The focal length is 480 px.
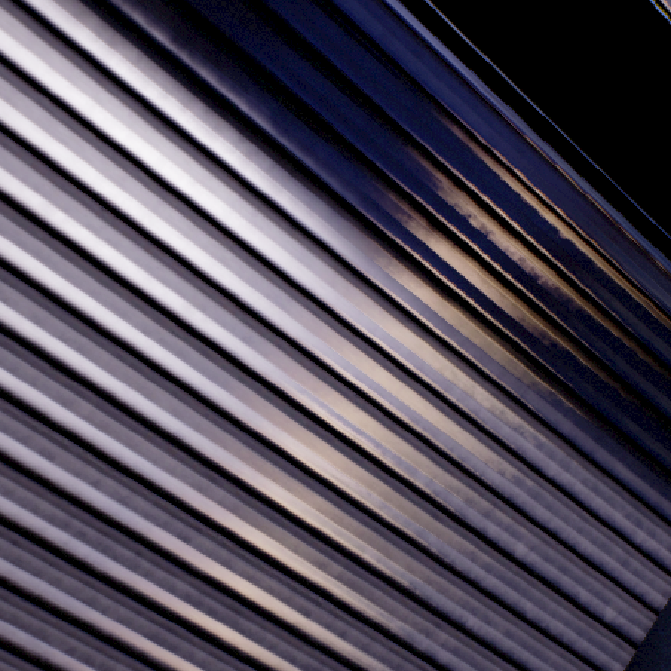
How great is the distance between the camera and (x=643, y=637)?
1660 mm

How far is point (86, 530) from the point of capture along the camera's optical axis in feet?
3.82

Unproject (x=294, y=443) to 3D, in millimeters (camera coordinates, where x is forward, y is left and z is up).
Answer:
(1331, 122, -310)

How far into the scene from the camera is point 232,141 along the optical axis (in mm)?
1303

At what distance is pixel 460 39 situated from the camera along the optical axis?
8708mm

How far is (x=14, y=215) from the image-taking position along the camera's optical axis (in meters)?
1.14

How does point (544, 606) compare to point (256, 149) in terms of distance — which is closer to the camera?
point (256, 149)

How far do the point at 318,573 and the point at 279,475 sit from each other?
1.05ft

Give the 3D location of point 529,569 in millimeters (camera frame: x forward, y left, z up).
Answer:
(1538, -616, -757)

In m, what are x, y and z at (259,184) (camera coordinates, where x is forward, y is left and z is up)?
(1.32, 0.22, 0.41)

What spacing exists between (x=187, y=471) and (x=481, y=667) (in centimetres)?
114

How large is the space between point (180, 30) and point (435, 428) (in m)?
1.30

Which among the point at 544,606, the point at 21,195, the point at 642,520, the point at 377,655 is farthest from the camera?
the point at 642,520

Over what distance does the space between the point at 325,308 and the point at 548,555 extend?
1.09m

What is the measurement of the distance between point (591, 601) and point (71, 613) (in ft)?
5.32

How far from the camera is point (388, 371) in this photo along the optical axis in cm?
142

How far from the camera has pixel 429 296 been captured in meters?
1.46

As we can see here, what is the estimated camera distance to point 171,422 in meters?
1.24

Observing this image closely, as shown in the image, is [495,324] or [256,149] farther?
[495,324]

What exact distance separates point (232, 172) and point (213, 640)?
4.27 ft

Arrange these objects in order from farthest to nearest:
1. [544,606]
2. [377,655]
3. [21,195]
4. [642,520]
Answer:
[642,520] → [544,606] → [377,655] → [21,195]

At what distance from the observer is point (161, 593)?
1213mm
